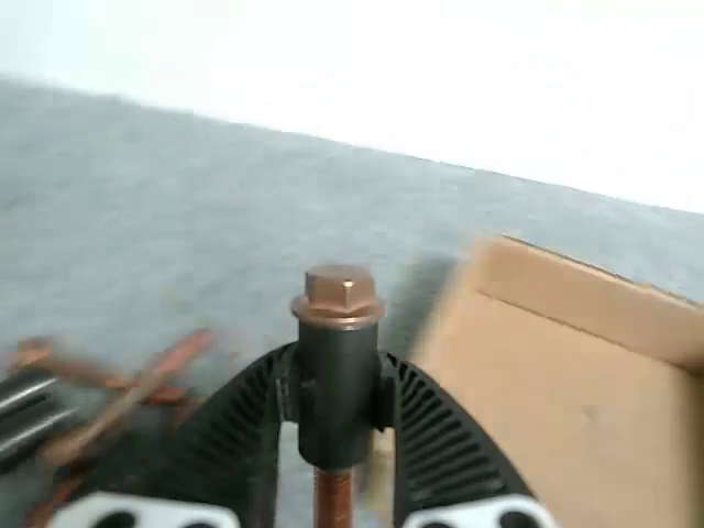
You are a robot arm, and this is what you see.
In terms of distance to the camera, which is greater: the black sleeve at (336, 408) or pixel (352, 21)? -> pixel (352, 21)
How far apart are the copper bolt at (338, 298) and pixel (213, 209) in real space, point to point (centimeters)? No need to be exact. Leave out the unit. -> 24
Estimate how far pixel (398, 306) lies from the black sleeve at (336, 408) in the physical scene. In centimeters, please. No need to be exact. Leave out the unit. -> 17
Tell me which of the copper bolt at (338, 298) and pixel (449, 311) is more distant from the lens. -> pixel (449, 311)
